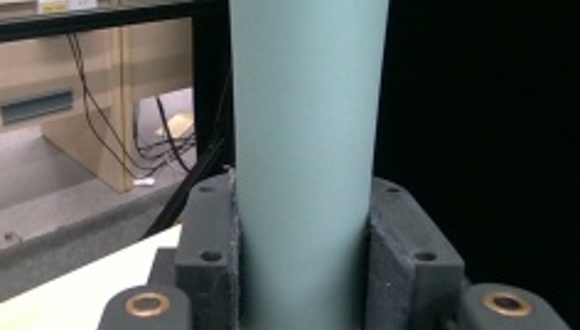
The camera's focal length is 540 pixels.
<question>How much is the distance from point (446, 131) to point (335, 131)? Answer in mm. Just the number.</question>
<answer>868</answer>
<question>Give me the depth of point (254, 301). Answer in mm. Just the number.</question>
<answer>95</answer>
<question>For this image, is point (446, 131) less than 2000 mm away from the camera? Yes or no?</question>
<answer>yes</answer>
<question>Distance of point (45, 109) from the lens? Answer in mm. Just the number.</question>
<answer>1477</answer>
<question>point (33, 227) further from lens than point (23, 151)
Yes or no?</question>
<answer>no</answer>
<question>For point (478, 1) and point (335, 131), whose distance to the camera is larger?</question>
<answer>point (478, 1)</answer>
